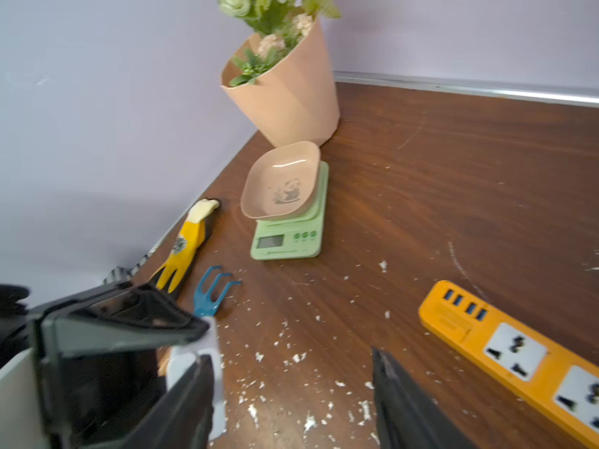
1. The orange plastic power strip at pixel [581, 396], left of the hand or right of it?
right
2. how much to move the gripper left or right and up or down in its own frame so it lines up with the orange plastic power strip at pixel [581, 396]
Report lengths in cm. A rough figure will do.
22 to the right, 11 down
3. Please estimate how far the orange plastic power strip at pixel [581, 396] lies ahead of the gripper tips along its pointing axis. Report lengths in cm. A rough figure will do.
6
